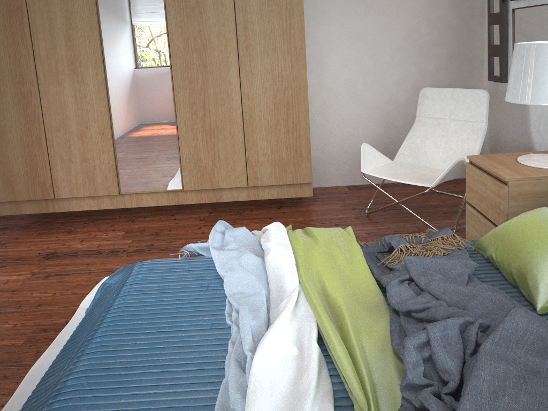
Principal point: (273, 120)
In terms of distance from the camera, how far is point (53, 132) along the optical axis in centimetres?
311

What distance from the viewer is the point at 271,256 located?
5.80ft

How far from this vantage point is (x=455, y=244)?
5.85 feet

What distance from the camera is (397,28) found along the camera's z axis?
11.8ft

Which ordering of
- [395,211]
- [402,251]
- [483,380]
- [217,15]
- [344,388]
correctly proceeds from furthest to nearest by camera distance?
[395,211]
[217,15]
[402,251]
[344,388]
[483,380]

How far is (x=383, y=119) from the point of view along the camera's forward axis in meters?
3.71

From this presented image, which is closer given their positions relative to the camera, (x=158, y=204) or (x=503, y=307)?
(x=503, y=307)

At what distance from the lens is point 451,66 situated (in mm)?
3641

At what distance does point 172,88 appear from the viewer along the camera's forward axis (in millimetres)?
3071

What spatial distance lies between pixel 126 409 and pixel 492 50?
10.5 feet

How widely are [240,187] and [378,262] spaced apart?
1563mm

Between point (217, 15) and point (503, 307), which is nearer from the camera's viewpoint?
point (503, 307)

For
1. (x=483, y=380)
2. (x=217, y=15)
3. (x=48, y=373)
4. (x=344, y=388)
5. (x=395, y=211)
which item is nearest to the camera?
(x=483, y=380)

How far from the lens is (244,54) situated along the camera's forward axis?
3026 mm

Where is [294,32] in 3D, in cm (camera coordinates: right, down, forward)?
(13, -57, 301)

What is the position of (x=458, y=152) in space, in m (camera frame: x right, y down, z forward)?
(1.20, 0.20, 3.04)

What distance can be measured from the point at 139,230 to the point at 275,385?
7.14 feet

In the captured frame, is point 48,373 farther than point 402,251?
No

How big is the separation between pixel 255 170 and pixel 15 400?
1829 millimetres

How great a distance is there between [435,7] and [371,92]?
80 centimetres

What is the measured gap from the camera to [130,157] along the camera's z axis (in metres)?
3.15

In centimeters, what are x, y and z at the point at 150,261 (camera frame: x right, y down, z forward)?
(-53, 60, 199)

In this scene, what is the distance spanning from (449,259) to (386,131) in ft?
7.38
